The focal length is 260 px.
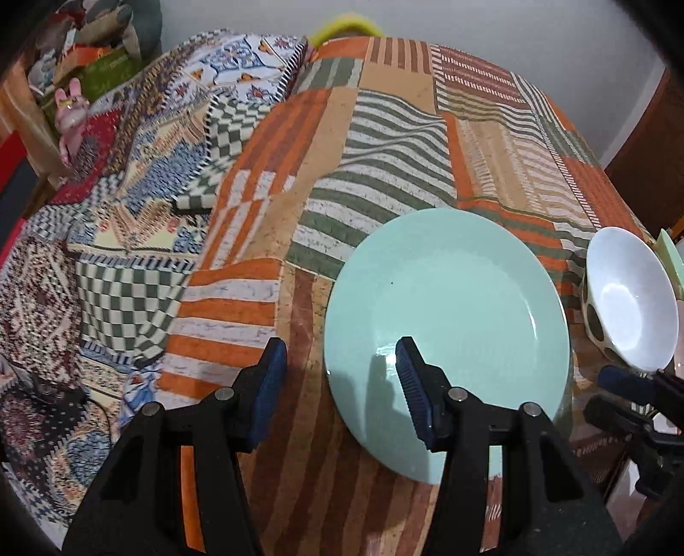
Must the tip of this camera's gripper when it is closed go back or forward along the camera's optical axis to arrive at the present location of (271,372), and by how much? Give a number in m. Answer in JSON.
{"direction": "back", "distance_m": 0.040}

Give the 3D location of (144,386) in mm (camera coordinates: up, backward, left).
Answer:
(-71, -122, 127)

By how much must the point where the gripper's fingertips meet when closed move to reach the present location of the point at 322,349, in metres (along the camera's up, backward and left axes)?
(-0.003, 0.000, 0.010)

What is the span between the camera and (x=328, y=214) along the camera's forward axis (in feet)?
0.523

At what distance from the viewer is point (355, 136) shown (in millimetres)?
245

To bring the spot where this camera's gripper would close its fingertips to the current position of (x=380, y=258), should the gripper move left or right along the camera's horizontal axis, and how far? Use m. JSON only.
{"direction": "right", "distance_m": 0.023}

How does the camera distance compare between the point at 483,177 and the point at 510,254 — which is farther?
the point at 483,177

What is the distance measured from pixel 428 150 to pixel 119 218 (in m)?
0.340

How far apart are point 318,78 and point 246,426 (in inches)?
16.14

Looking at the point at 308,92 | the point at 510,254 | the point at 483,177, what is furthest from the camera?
the point at 308,92

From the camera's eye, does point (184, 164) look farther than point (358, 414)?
Yes

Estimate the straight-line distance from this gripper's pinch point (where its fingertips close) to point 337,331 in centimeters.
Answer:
0.9

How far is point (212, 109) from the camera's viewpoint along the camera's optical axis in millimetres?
242

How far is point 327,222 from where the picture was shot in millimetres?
158

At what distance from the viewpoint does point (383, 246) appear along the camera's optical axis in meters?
0.164

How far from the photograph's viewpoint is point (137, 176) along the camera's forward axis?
261 millimetres

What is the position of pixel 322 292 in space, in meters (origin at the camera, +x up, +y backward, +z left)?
(-0.009, -0.145, 0.011)

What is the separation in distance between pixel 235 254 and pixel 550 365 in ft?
0.750

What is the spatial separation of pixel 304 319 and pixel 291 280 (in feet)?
0.071

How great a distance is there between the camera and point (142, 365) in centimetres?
14.1

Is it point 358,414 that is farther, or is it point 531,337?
point 531,337

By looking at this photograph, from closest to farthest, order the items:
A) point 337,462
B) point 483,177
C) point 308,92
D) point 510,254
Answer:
point 337,462
point 510,254
point 483,177
point 308,92

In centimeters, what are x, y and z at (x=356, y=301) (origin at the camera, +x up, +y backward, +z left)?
(-1.4, -14.8, -0.8)

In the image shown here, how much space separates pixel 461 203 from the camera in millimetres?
209

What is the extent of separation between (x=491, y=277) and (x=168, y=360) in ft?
0.725

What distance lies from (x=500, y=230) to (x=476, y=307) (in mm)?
65

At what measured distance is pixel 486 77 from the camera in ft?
1.157
